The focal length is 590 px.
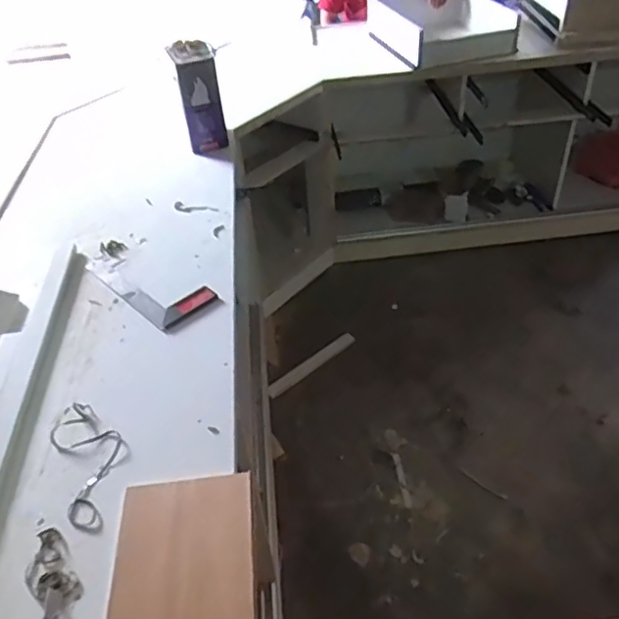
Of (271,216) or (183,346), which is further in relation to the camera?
(271,216)

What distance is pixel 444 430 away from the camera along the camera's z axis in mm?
1833

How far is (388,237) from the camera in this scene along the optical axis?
261.4 cm

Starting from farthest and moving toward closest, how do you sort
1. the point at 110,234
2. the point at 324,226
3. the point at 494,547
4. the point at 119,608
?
the point at 324,226, the point at 494,547, the point at 110,234, the point at 119,608

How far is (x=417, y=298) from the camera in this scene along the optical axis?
221.7 centimetres

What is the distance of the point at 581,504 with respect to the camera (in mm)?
1663

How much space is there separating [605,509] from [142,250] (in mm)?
1422

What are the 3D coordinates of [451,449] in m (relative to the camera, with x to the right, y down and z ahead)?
(0.426, 0.420, 1.775)

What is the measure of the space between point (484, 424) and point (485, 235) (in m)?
0.978

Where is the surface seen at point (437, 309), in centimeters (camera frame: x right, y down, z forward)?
(47.0, 0.2, 217.1)

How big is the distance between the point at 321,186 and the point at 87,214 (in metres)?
1.134

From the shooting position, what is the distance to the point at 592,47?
2224 millimetres

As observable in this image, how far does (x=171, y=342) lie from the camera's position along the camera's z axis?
1049 millimetres

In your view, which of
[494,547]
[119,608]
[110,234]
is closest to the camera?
[119,608]

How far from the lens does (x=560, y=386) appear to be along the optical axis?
6.308ft

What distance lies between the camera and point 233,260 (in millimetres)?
1228

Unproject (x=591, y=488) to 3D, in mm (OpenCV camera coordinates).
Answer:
(806, 512, 1690)

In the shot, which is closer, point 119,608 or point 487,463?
point 119,608

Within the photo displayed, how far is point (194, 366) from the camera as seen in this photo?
3.266 feet

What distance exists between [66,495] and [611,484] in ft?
4.948

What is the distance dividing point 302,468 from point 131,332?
84.5 centimetres

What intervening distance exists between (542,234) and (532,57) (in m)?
0.720

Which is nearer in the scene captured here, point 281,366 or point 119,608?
point 119,608
